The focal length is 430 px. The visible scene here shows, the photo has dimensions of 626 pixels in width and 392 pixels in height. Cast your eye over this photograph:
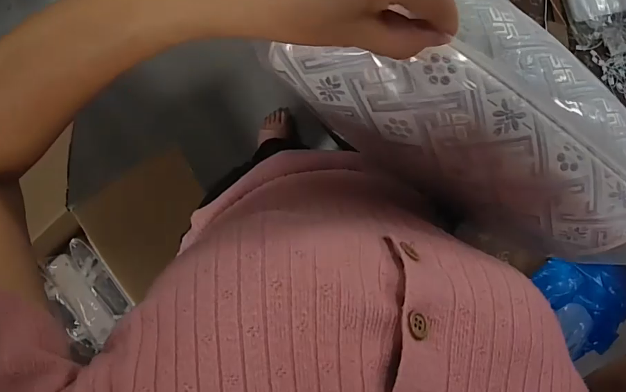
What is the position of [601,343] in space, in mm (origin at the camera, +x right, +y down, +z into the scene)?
(985, 558, 1191)

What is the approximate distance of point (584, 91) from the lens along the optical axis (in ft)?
0.685

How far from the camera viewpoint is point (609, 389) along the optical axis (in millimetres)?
282

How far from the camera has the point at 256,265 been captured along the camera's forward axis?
178mm

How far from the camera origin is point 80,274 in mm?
1053

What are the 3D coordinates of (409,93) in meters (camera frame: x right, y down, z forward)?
(0.052, -0.056, 0.223)

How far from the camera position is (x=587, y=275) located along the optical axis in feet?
3.404

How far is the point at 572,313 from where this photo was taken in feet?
3.902

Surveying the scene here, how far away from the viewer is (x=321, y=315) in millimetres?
170

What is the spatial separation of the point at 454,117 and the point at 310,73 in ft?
0.280

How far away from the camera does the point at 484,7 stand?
8.17 inches

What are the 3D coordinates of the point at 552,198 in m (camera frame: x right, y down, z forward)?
(0.142, 0.004, 0.226)

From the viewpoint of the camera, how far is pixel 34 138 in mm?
200
